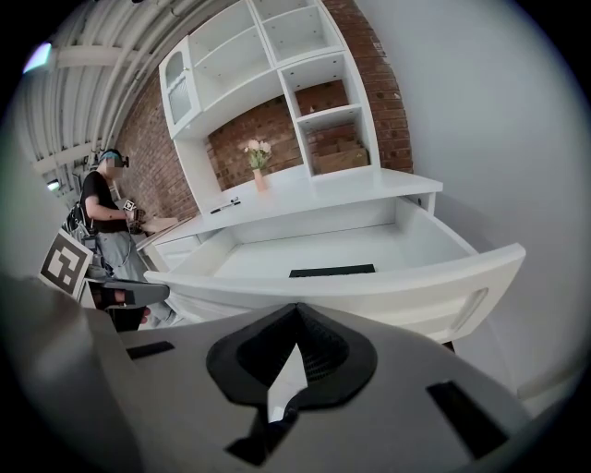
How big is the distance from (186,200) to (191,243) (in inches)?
46.37

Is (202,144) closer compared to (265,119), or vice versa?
(265,119)

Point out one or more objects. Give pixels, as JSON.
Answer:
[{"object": "bystander", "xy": [109, 217]}, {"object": "curved panel", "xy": [369, 288]}]

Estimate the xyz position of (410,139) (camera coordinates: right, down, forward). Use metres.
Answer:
(0.665, -0.552, 0.583)

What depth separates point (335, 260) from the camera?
280 millimetres

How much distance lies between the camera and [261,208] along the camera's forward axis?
0.332 meters

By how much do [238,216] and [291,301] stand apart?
0.271 metres

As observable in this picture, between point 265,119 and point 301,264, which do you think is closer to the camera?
point 301,264

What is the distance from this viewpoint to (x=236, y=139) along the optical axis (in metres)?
0.814

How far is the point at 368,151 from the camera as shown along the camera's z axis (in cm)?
47.6

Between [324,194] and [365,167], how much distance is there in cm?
34.5

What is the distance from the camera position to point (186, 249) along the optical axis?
0.411 metres

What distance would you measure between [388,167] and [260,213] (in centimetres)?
82.8

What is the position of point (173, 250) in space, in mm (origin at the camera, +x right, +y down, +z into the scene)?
(-490, 65, 447)

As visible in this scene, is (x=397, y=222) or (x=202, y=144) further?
(x=202, y=144)

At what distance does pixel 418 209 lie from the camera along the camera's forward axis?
214 millimetres

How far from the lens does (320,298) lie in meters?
0.106

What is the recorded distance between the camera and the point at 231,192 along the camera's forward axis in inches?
36.61
